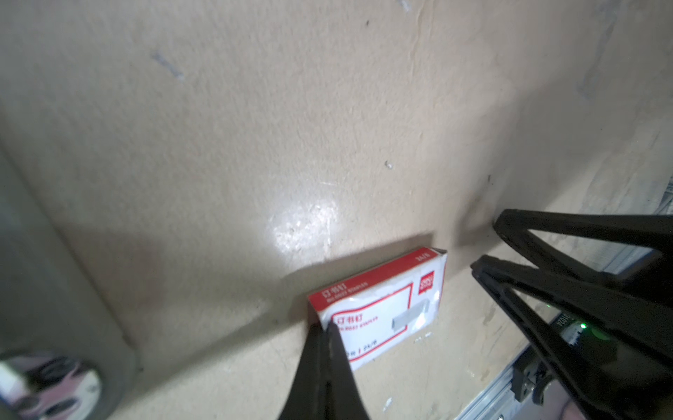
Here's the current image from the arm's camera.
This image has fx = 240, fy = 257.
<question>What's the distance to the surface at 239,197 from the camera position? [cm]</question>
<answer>~7.6 centimetres.</answer>
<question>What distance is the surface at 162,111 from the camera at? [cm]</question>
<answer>~6.1 centimetres.</answer>
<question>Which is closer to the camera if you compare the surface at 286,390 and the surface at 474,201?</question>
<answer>The surface at 286,390.</answer>
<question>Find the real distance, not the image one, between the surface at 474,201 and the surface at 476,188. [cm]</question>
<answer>~0.7 centimetres.</answer>
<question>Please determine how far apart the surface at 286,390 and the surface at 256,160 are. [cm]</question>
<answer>~10.3 centimetres.</answer>
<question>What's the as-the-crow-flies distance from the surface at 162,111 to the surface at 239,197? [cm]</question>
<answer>~2.9 centimetres.</answer>
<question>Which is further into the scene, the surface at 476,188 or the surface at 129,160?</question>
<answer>The surface at 476,188.</answer>
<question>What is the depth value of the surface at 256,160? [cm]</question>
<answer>~7.5 centimetres.</answer>
